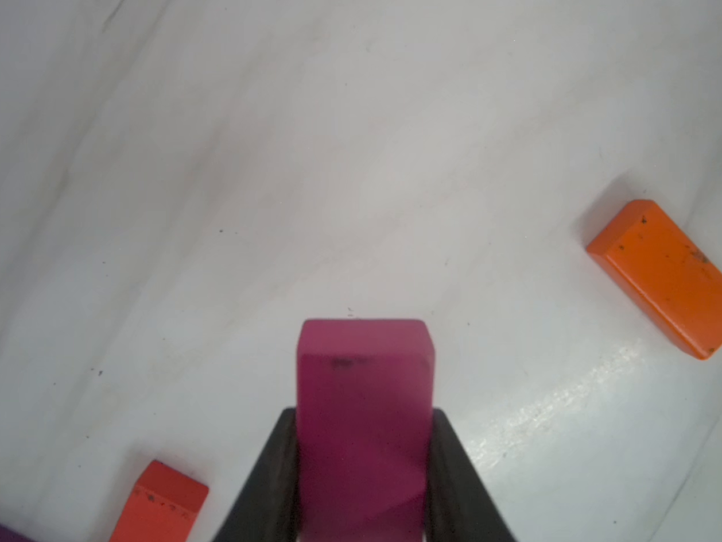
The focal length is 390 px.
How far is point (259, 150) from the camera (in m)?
0.168
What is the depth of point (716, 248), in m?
0.170
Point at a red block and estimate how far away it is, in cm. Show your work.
Position in the image: (163, 506)
Opposite edges: (123, 511), (184, 540)
Size in pixels = √((184 − 123)² + (540 − 511)²) = 68 px
Physical size ≈ 2.8 cm
Depth = focal length × physical size ÷ size in pixels = 390 × 2.8 ÷ 68 = 16.1 cm
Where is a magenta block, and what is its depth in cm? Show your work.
Position in the image: (365, 362)
Opposite edges: (299, 443), (428, 443)
Size in pixels = 428 − 299 = 129 px
Physical size ≈ 2.6 cm
Depth = focal length × physical size ÷ size in pixels = 390 × 2.6 ÷ 129 = 7.9 cm
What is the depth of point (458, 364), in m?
0.173
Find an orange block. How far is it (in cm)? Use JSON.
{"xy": [645, 252], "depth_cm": 15.6}
